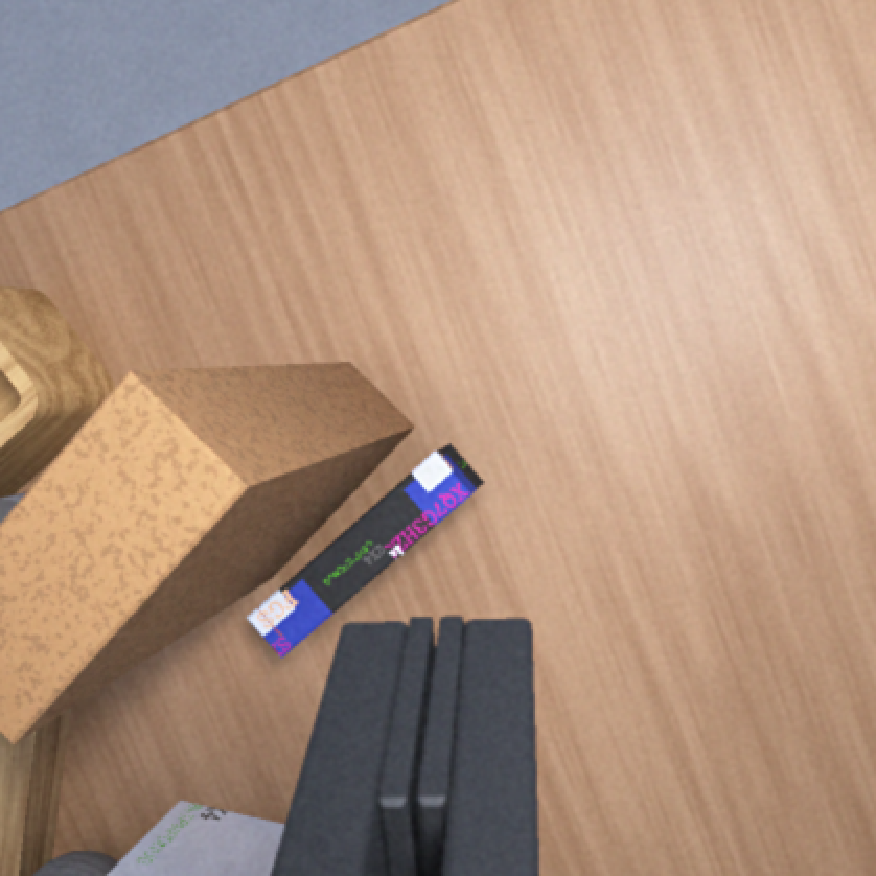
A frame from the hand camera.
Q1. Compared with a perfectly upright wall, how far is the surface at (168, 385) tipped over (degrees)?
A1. 0 degrees

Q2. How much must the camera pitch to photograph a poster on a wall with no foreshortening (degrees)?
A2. 78 degrees

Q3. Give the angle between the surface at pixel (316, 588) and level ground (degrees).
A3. 0 degrees

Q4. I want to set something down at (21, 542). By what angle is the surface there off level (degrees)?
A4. 0 degrees

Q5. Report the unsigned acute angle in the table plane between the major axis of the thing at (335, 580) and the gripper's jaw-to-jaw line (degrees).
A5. 39 degrees

